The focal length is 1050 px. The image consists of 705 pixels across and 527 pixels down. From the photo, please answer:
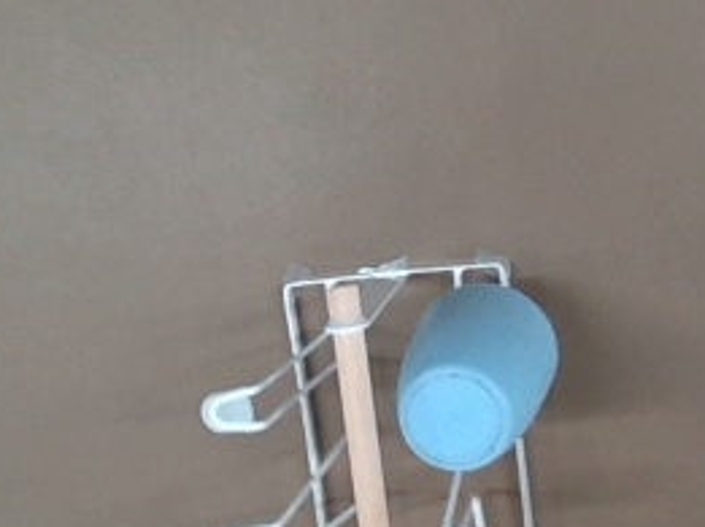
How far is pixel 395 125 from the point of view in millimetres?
620

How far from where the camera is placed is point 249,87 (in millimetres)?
632

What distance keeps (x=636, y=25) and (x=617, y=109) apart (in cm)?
4.8

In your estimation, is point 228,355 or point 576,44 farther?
point 228,355

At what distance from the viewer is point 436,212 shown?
621 millimetres

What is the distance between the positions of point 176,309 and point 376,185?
5.73 inches

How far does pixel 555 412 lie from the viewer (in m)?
0.622

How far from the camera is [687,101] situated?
58.9cm

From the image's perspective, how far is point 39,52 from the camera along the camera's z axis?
2.138ft

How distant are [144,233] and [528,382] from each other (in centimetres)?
27.2

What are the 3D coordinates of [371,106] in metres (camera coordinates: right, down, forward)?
(0.012, -0.090, 0.621)

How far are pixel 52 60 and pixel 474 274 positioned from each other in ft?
0.918

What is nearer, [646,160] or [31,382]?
[646,160]

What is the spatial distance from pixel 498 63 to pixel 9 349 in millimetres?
349

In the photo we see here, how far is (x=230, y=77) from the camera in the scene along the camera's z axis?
633 mm

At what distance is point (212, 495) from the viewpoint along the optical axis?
66.6 cm

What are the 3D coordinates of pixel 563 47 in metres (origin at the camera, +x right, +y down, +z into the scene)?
(0.121, -0.123, 0.598)

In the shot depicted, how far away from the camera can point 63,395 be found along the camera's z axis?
26.56 inches

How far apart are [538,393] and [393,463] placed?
0.161 metres

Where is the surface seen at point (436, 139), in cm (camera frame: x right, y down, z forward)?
(5.0, -7.2, 61.6)
